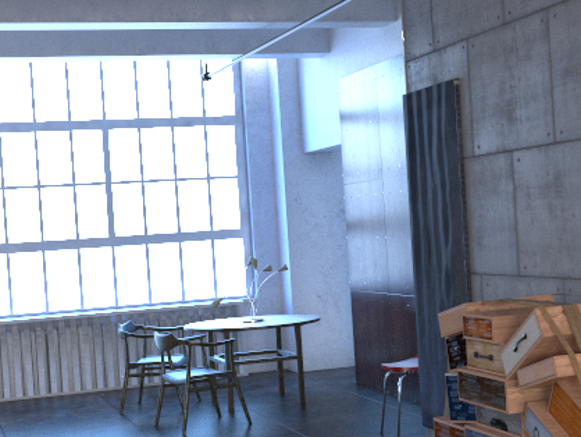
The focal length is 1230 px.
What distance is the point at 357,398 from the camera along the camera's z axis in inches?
459

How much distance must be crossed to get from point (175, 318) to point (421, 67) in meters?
6.66

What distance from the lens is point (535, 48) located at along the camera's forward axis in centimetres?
642

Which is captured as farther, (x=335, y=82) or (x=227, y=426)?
(x=335, y=82)

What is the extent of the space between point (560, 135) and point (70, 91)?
8.69 m

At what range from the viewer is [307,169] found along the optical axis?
14.2m

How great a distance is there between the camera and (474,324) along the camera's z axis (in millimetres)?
5487

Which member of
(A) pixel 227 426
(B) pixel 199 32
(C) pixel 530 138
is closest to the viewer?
(C) pixel 530 138

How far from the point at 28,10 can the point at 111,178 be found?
13.2 feet

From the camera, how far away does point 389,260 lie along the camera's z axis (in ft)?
37.9

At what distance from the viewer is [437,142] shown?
301 inches

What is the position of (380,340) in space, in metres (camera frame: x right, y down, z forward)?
(0.88, 1.19, 11.96)

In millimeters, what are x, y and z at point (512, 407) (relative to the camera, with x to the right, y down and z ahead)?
(952, 808, 5216)

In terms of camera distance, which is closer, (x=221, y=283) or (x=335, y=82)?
(x=335, y=82)

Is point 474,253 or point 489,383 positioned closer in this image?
point 489,383

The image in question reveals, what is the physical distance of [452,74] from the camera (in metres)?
7.47

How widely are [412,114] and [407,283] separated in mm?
3363

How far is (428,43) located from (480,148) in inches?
38.6

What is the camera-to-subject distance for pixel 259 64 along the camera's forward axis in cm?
1445

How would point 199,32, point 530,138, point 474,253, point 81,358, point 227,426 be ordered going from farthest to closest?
point 81,358, point 199,32, point 227,426, point 474,253, point 530,138

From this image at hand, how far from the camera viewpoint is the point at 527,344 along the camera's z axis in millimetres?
4997

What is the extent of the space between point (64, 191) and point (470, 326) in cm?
905

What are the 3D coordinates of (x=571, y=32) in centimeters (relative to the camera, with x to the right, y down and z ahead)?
(140, -92, 605)
